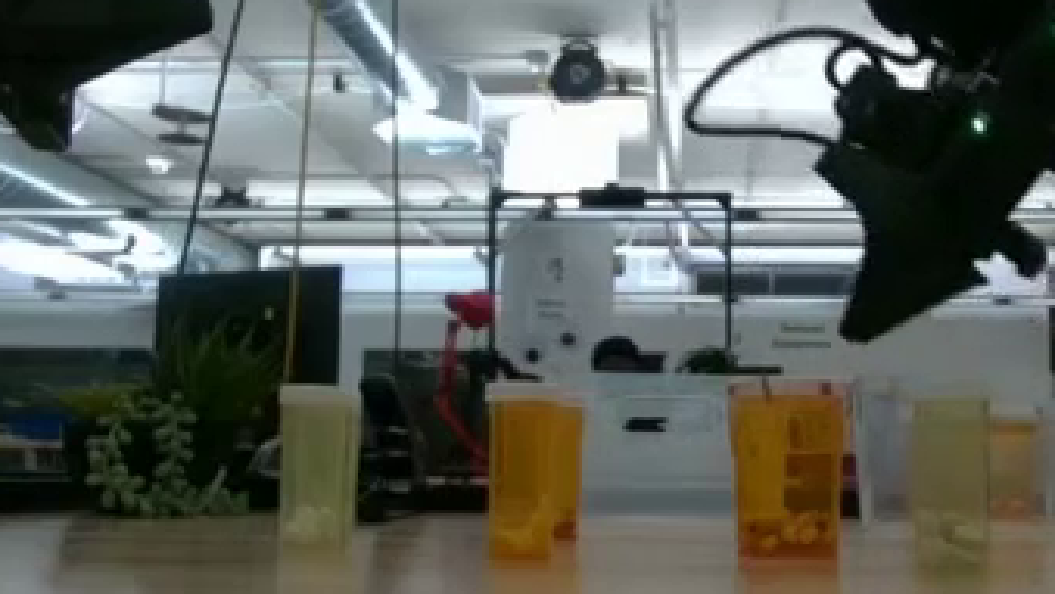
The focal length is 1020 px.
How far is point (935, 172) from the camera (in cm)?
52.2
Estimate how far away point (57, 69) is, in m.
0.42
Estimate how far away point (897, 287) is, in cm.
53.7
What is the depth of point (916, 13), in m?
0.53
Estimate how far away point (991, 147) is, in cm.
50.7
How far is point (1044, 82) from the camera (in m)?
0.49
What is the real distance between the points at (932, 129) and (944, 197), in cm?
3.9
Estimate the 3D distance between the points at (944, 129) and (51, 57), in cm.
41.1
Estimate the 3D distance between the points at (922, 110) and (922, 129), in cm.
1.5
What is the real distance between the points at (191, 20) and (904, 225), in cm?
32.3
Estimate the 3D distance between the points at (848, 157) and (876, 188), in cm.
2.3
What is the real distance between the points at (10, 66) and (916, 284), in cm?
42.8
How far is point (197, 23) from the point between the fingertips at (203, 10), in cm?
0.6
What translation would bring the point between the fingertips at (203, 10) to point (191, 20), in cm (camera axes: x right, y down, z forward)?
-0.2, 0.6, -0.6
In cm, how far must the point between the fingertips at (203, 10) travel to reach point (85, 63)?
5.3
